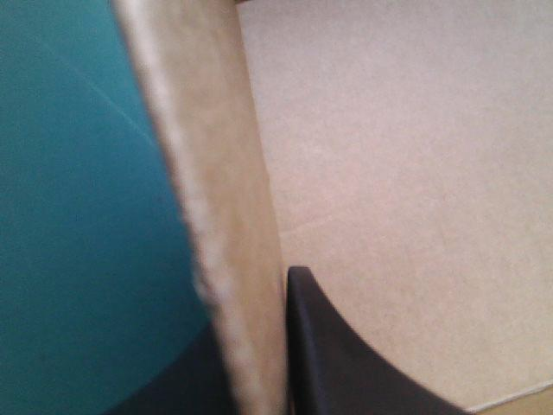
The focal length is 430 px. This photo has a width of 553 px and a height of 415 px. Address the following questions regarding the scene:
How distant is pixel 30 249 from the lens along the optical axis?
215 mm

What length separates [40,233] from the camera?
0.216 meters

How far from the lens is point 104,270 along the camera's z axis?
0.215m

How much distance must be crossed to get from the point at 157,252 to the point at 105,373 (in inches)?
2.51

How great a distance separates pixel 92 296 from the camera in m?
0.215

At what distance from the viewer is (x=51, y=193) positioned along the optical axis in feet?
0.710

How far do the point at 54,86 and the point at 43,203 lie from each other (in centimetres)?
6.0

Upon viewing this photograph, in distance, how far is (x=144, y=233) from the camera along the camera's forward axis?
21.6 centimetres

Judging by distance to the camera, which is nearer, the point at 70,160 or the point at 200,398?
the point at 200,398

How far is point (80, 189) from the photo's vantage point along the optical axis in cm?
21.7

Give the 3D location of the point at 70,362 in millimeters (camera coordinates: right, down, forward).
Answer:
(-100, 87, 213)

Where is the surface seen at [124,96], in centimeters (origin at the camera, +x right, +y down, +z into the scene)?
(-7.5, -4.6, 21.8)

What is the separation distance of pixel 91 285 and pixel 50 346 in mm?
35

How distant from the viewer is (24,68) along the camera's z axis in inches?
8.59

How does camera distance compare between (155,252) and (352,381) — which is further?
(155,252)

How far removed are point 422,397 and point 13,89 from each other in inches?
9.14
